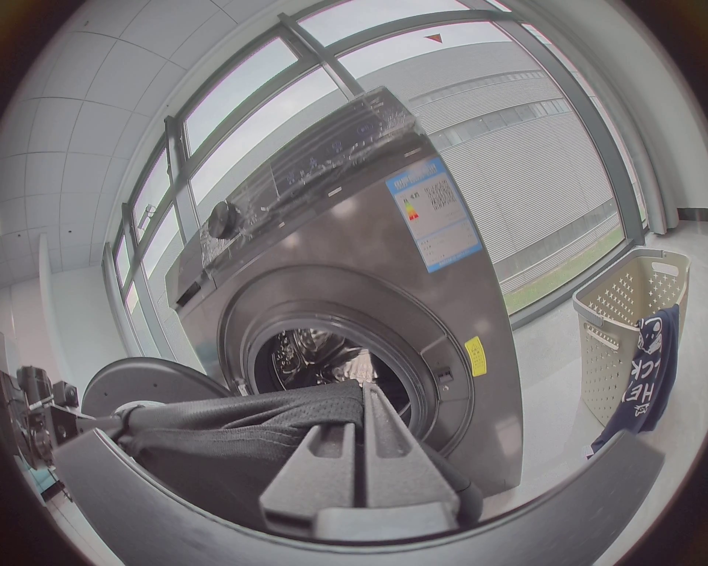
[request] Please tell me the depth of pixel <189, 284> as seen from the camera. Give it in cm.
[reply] 29.5
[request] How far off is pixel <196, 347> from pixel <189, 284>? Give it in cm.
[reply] 16.3
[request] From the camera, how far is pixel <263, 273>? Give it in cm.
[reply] 25.7
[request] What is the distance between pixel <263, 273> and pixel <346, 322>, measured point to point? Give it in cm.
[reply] 13.6
